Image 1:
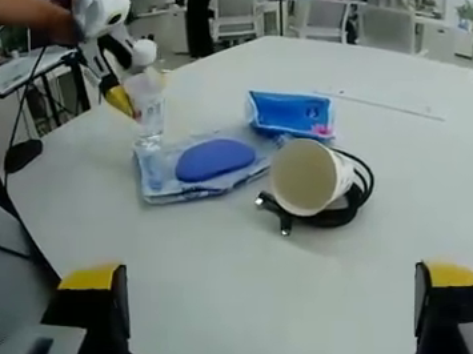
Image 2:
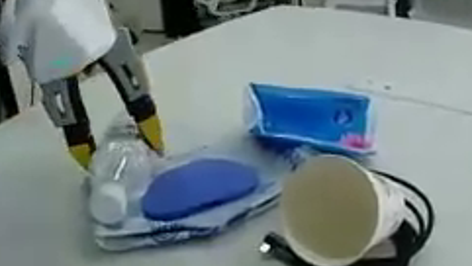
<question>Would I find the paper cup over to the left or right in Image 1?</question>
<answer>right</answer>
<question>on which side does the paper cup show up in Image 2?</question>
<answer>right</answer>
